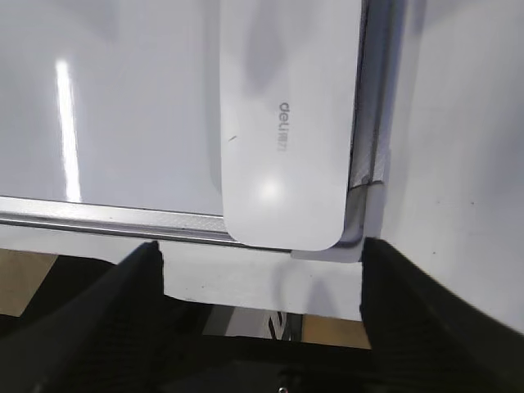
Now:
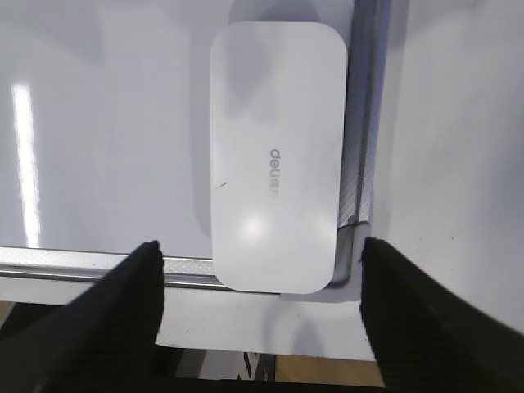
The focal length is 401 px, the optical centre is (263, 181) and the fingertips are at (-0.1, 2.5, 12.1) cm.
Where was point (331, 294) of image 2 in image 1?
[342, 253]
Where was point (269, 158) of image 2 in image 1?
[279, 111]
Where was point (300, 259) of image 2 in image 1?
[310, 215]
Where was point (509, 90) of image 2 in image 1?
out of view
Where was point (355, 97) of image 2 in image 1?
[372, 51]
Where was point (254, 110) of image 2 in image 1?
[263, 63]
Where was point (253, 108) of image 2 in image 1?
[262, 61]
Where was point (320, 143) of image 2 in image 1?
[330, 96]
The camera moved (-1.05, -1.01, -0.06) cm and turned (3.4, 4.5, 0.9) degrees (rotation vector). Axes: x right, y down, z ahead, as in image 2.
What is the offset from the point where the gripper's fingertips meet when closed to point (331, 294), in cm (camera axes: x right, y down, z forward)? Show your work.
Same point in image 1: (342, 253)
Lens distortion: small
Without the rotation = (342, 253) rotated by (-3.4, -4.5, -0.9) degrees = (312, 276)
Disparity in x = 312 - 331 = -19 px
Pixels from centre = 312 - 263 = 49 px
Depth = (focal length × move right - pixels from centre × move ahead) / disparity = (401 × (-1.05) - 49 × (-0.06)) / (-19) = (-421.05 - (-2.94)) / (-19) = -418.11 / (-19) = 22.0 cm
Right of the camera = (x - centre x) × depth / focal length = (331 - 263) × 22.0 / 401 = 3.7 cm
Down from the camera = (y - centre y) × depth / focal length = (294 - 181) × 22.0 / 401 = 6.2 cm
From the fingertips = (right, down, depth) - fingertips = (3.7, 6.2, 22.0) - (-0.1, 2.5, 12.1) = (3.8, 3.7, 9.9) cm
Between the fingers? no
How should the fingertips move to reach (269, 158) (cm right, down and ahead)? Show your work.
Same point in image 1: (279, 111)
Lens distortion: small
Without the rotation = (279, 111) rotated by (-3.4, -4.5, -0.9) degrees = (247, 135)
Disparity in y = 135 - 158 = -23 px
Pixels from centre = 135 - 181 = -46 px
Depth = (focal length × move down - pixels from centre × move ahead) / disparity = (401 × (-1.01) - (-46) × (-0.06)) / (-23) = (-405.01 - 2.76) / (-23) = -407.77 / (-23) = 17.7 cm
Right of the camera = (x - centre x) × depth / focal length = (269 - 263) × 17.7 / 401 = 0.3 cm
Down from the camera = (y - centre y) × depth / focal length = (158 - 181) × 17.7 / 401 = -1.0 cm
From the fingertips = (right, down, depth) - fingertips = (0.3, -1.0, 17.7) - (-0.1, 2.5, 12.1) = (0.4, -3.5, 5.6) cm
Between the fingers? no
